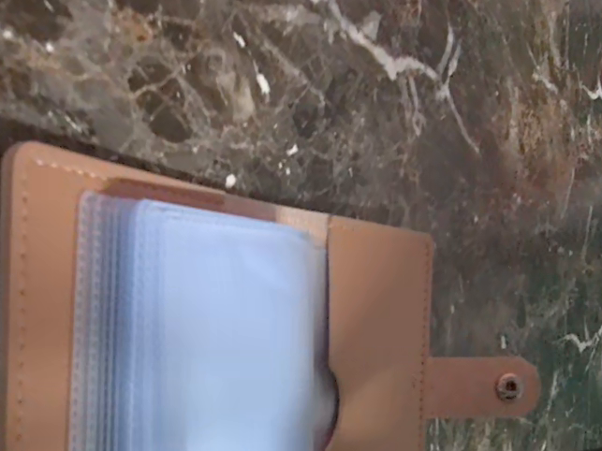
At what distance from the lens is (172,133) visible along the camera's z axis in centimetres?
14.7

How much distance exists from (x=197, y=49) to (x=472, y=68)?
0.579 ft

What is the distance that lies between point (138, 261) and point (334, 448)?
3.60 inches

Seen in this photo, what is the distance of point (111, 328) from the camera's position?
0.115 meters

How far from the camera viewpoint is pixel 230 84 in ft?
0.542

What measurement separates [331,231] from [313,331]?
32 mm

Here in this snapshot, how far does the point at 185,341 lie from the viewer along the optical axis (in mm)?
125

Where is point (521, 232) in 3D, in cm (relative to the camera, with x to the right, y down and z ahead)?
(11.4, 0.6, 35.5)

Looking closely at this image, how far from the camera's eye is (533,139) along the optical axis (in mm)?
372

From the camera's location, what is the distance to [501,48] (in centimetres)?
33.2

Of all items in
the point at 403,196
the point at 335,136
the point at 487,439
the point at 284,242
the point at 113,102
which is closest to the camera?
the point at 113,102

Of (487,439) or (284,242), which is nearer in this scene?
(284,242)

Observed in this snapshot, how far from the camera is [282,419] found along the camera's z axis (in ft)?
0.498

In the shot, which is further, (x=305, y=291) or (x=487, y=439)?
(x=487, y=439)

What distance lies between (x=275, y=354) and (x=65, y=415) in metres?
0.056

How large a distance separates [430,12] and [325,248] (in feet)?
0.409

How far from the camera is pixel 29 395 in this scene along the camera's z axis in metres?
0.104

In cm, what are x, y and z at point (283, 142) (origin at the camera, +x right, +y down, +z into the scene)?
(-0.6, -2.1, 18.2)

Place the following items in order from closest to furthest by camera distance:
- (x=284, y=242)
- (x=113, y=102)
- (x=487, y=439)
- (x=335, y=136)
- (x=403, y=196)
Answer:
(x=113, y=102)
(x=284, y=242)
(x=335, y=136)
(x=403, y=196)
(x=487, y=439)

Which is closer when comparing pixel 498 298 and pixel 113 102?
pixel 113 102

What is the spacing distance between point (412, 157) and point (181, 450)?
15.8cm

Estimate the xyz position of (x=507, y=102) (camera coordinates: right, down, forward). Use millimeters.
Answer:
(98, -54, 337)

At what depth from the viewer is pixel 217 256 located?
0.133 meters
